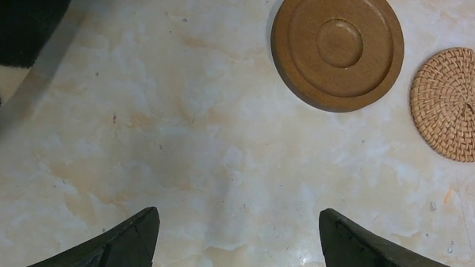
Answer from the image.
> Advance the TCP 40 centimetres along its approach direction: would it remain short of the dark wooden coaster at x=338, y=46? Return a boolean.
false
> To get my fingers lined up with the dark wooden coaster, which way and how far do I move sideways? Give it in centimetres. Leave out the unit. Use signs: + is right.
+7.9
